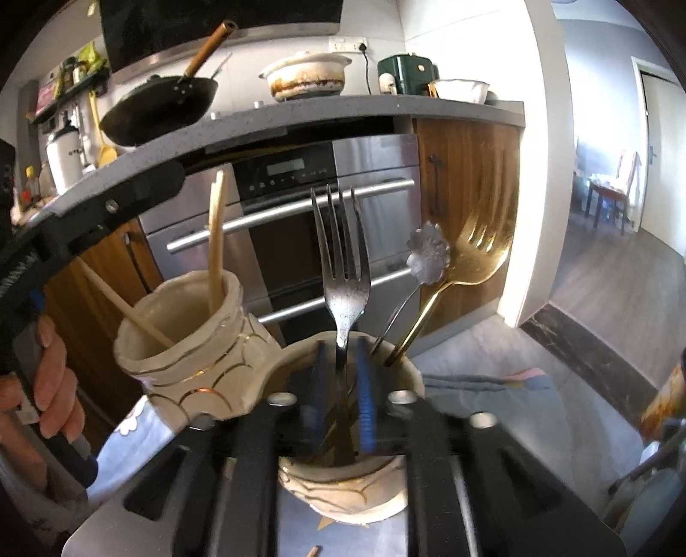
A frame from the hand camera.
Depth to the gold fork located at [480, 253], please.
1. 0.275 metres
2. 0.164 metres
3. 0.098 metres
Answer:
3.
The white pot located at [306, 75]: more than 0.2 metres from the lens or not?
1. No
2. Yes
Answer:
2.
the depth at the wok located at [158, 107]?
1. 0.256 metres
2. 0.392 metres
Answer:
2.
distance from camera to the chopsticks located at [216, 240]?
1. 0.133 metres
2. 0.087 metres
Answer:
1.
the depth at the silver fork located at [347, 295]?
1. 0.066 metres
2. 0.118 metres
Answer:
2.
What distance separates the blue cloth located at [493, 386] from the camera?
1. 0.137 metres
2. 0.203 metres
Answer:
2.
